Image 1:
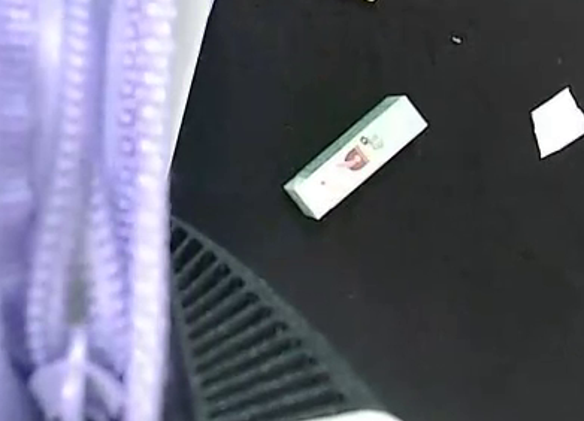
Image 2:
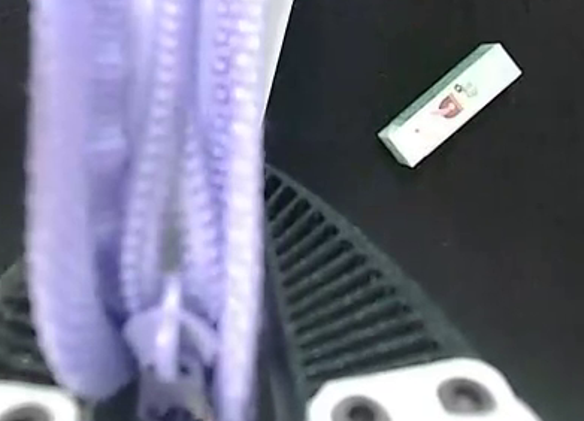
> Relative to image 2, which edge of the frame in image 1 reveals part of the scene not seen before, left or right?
Right
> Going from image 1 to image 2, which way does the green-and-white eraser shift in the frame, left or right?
Right
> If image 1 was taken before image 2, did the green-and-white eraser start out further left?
Yes
